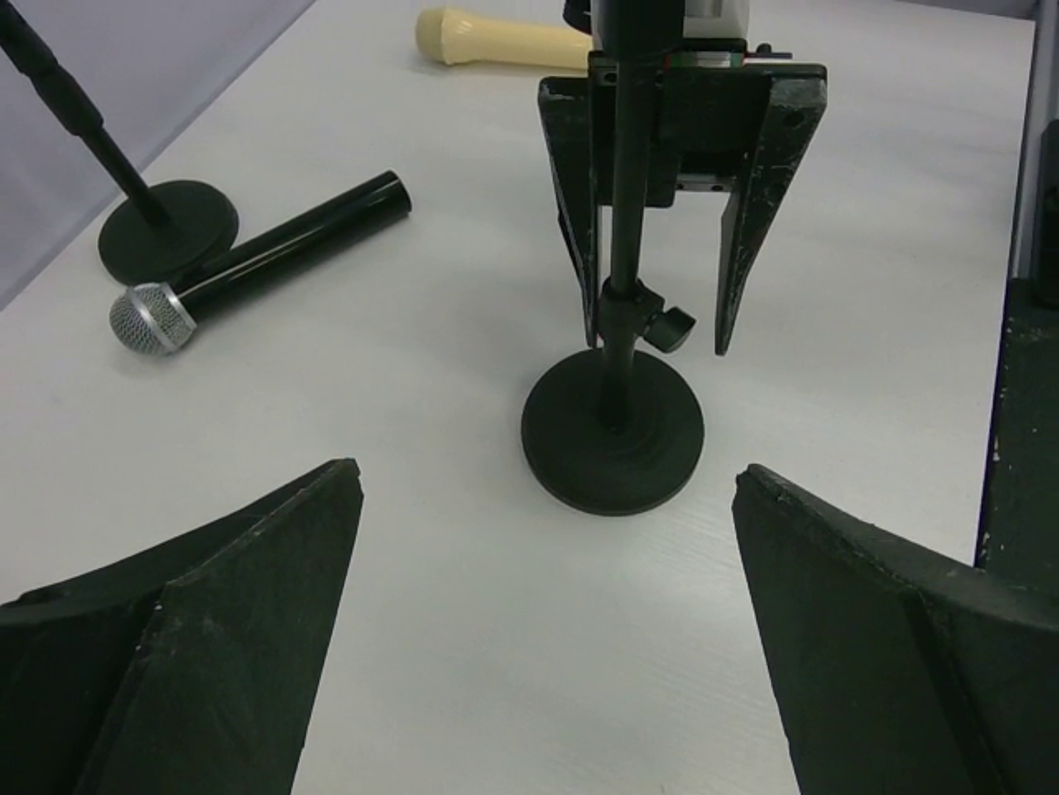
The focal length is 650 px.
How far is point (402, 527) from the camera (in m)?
0.39
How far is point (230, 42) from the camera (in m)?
0.66
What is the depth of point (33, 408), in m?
0.46
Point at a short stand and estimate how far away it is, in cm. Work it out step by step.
Position in the image: (608, 472)
Edges: (521, 427), (703, 440)
Apparent size = sqrt((703 - 521)^2 + (440 - 427)^2) = 182 px
Real size ≈ 11.3 cm
Distance from the camera = focal length * real size / apparent size = 650 * 11.3 / 182 = 40.4 cm
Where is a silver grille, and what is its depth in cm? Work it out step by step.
Position in the image: (153, 323)
Edges: (126, 290), (173, 352)
Apparent size = sqrt((173 - 126)^2 + (352 - 290)^2) = 78 px
Real size ≈ 5.0 cm
Distance from the camera = focal length * real size / apparent size = 650 * 5.0 / 78 = 41.7 cm
